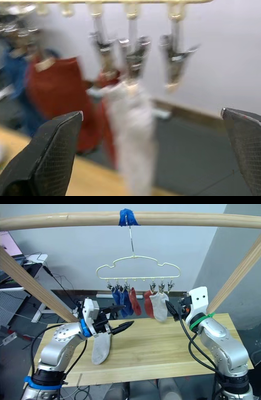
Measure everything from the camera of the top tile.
Input: Does the surface at (143, 167) lie farther from the camera than the surface at (49, 70)?
Output: No
Input: Does the hanging grey sock at (135, 141) lie farther from the camera than the surface at (56, 177)?
Output: Yes
Input: Does the surface at (22, 36) lie farther from the camera than the surface at (55, 151)?
Output: Yes
Input: Does the surface at (105, 172) lie farther from the camera than the surface at (239, 113)?
Output: Yes
Input: If I drew a straight line from the surface at (56, 177) to the hanging grey sock at (135, 141), how long would it be, in inches? Digits only.
Output: 5.8
